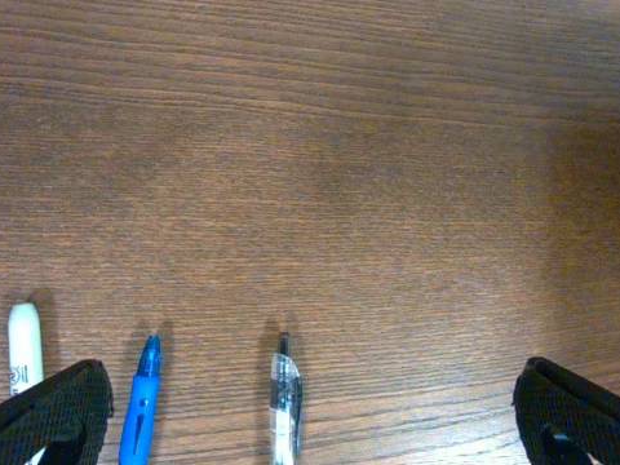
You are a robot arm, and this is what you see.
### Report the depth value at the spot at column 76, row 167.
19.1 centimeters.

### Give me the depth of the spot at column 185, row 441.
18.5 centimeters.

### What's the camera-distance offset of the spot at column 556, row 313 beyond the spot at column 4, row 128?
3.0 centimeters.

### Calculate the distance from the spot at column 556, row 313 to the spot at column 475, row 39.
15.6 centimeters.

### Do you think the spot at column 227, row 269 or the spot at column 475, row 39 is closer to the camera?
The spot at column 227, row 269.

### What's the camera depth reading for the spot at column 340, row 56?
21.6 centimeters.

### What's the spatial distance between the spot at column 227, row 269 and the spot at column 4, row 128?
11.7 centimeters.

